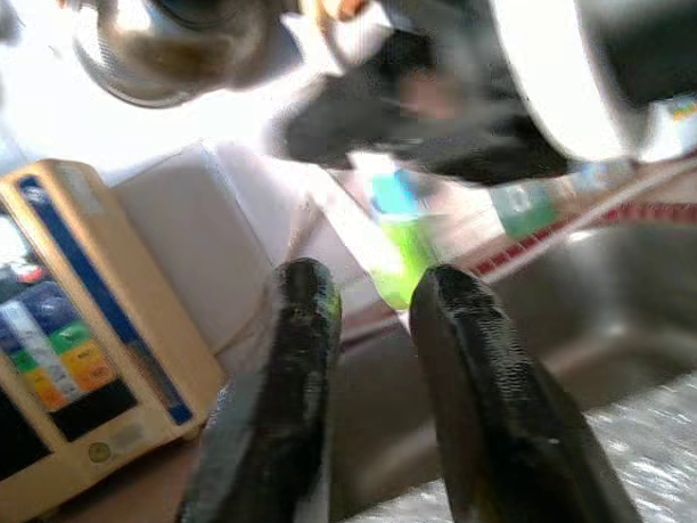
Estimate, in the real 3D scene, the distance from point <220, 201> to point <264, 41>. Reply in plain English. The vector from point <220, 201> to point <264, 41> has a length of 200 mm.
Please report the distance between the lens and point <191, 83>. Reply in plain English. Point <191, 83> lies at roughly 493 mm from the camera.
Distance of point <590, 243> from the lens? Reply in plain English. In camera coordinates, point <590, 243> has a depth of 494 mm.
Where along the depth axis is point <154, 103>, counting from the camera? Reply in plain English. The camera sees point <154, 103> at a depth of 530 mm.
Work out whether point <136, 116> or point <639, 68> is the more distant one. Reply in plain English. Out of point <136, 116> and point <639, 68>, the one further from the camera is point <136, 116>.
